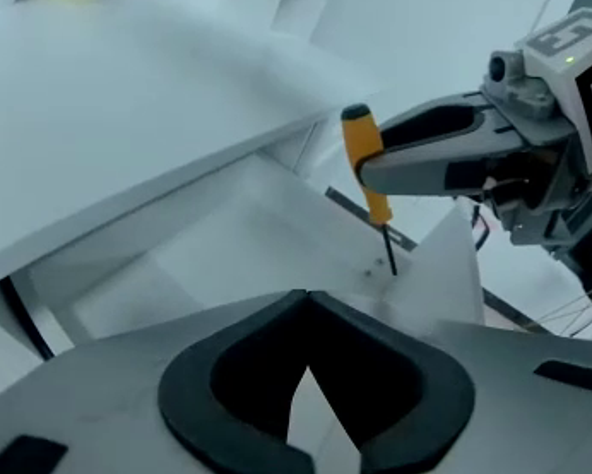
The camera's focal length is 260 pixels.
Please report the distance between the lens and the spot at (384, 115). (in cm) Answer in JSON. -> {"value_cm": 107.4}
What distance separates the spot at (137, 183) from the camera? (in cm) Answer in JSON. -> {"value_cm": 11.4}
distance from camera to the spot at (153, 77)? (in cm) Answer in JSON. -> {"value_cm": 18.6}
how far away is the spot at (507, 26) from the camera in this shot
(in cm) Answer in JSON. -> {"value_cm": 63.4}
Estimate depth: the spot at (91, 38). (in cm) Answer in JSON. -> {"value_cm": 18.9}
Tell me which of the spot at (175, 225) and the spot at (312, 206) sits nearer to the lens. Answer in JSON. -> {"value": "spot at (175, 225)"}
